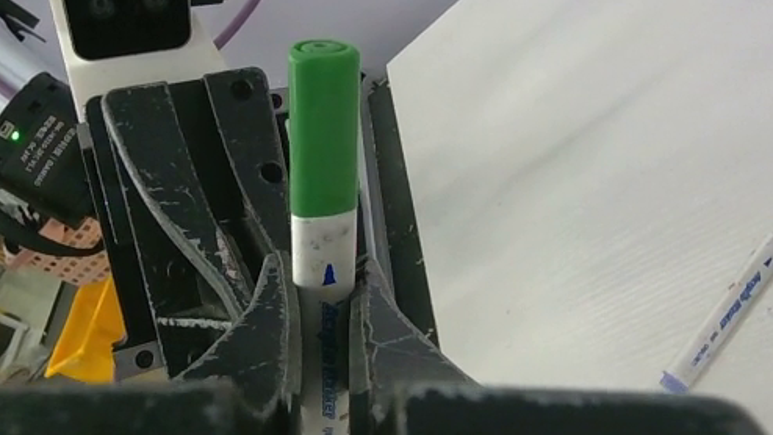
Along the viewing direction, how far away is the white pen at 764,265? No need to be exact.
30 cm.
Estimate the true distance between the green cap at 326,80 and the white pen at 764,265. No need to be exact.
29 cm.
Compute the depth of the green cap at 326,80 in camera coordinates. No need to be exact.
10 cm.
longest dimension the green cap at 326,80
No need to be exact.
3 cm.
